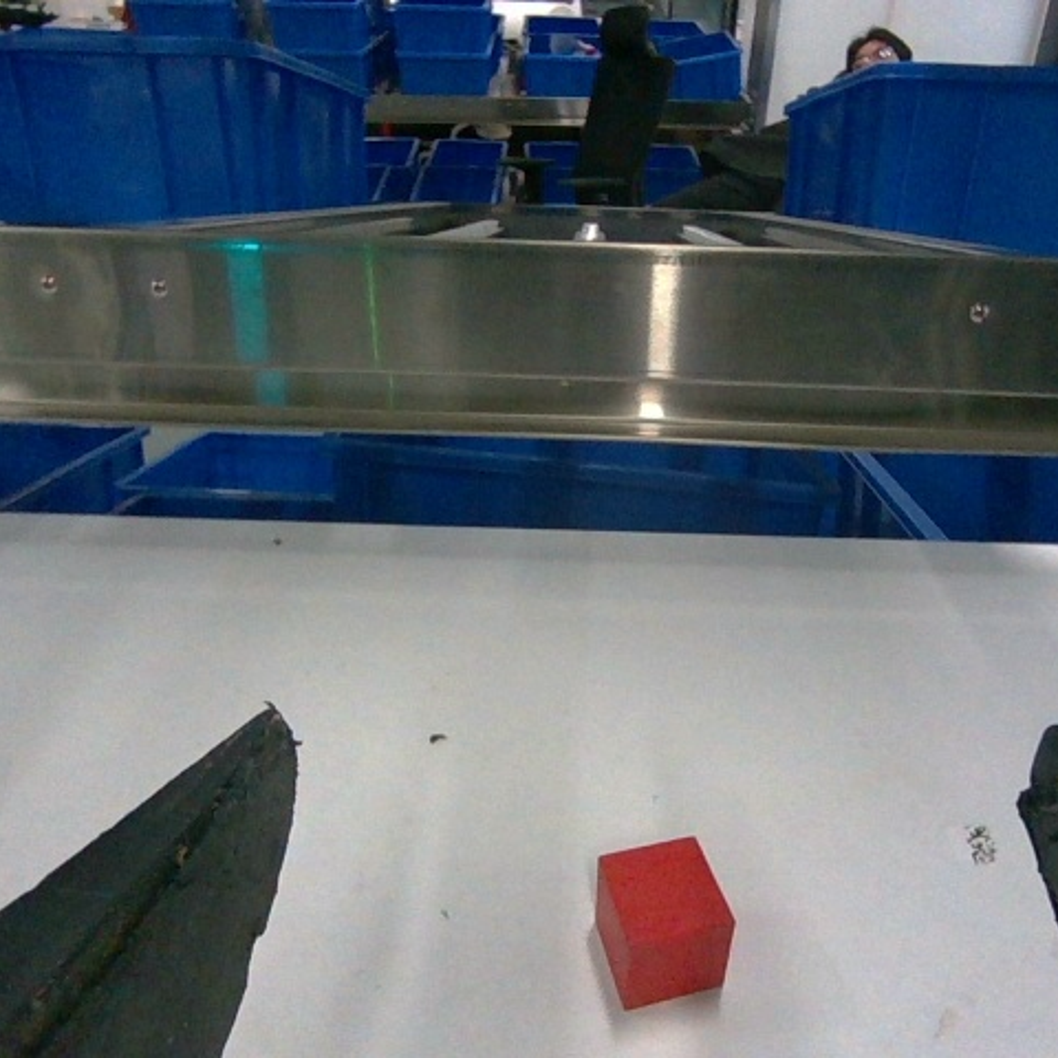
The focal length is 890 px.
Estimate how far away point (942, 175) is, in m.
0.871
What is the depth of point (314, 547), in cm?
52.1
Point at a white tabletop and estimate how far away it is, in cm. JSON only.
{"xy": [521, 664], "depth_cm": 43.3}
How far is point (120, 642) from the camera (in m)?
0.443
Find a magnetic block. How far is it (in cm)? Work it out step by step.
Location: (662, 918)
Edge pixels: (646, 848), (683, 997)
Size in the image = sqrt((683 - 646)^2 + (997 - 848)^2) = 154 px
Actual size: about 4.7 cm
Distance = focal length * actual size / size in the image = 890 * 4.7 / 154 = 27.2 cm
